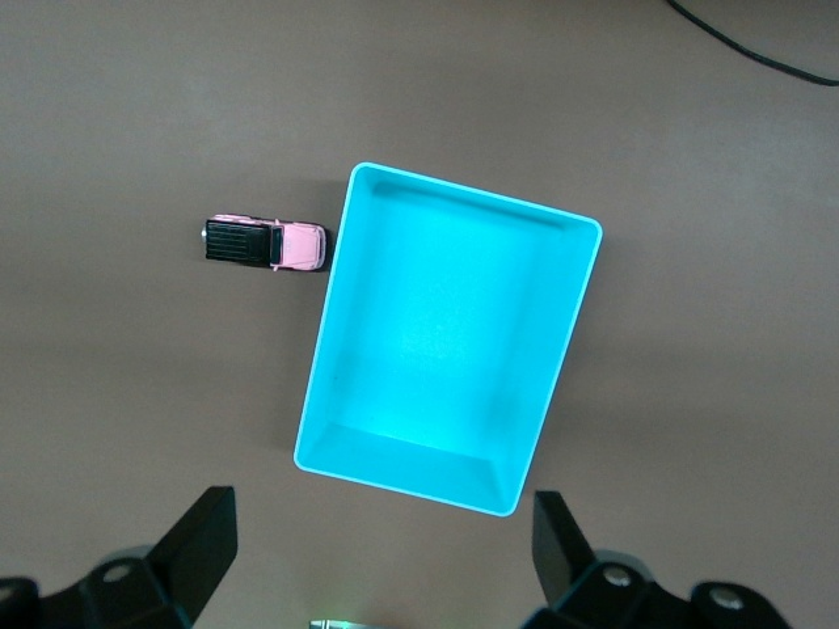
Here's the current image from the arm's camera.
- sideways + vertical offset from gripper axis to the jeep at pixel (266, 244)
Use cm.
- To line the gripper up with the jeep at pixel (266, 244) in its own frame, it should move 15.1 cm left and 9.2 cm up.
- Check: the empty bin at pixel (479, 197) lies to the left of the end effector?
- no
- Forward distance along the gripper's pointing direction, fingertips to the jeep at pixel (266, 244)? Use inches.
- About 15.3 in, forward only.
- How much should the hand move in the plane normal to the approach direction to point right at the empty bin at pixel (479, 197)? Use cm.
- The gripper should go 6.9 cm right and 13.7 cm up.
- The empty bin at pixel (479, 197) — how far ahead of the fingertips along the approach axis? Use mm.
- That'd be 352 mm.
